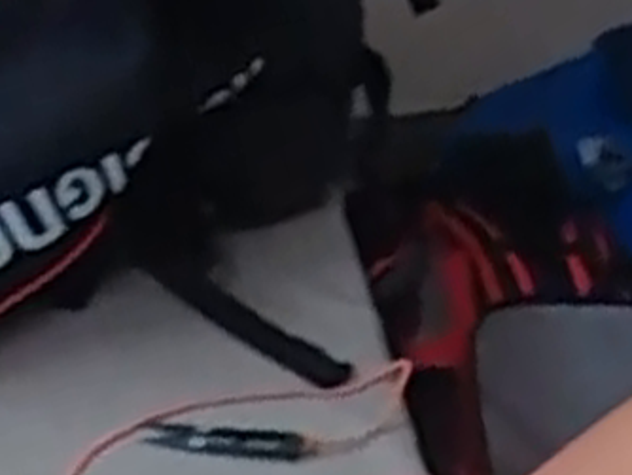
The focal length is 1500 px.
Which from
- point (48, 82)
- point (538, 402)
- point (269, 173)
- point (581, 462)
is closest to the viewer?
point (581, 462)

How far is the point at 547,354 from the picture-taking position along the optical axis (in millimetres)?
1702

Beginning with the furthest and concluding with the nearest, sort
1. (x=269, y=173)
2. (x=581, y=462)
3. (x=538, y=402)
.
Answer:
1. (x=538, y=402)
2. (x=269, y=173)
3. (x=581, y=462)

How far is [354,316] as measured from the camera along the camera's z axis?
0.98 metres

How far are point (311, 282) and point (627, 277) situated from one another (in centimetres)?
82.7

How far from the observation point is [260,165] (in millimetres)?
1109

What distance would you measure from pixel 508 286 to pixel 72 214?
87.9 centimetres

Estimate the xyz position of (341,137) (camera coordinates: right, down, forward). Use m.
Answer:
(0.021, -0.079, 1.198)

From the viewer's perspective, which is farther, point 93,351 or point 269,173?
point 269,173

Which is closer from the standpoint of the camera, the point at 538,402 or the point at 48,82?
the point at 48,82

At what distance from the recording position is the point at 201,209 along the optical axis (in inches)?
42.66

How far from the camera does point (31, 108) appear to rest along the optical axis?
942mm

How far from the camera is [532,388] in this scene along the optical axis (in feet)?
5.53

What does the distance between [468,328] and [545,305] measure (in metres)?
0.10

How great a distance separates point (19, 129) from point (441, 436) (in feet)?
2.65

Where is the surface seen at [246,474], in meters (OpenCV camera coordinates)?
(-0.040, 0.137, 0.865)

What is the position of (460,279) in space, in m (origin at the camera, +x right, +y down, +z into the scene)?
(0.167, 0.048, 1.724)

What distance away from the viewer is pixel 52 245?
94.8 cm

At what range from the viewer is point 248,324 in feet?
3.21

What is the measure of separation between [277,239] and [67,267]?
15.4 centimetres

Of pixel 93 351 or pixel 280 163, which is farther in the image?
pixel 280 163

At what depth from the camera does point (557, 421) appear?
5.524ft

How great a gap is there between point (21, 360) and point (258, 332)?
151mm
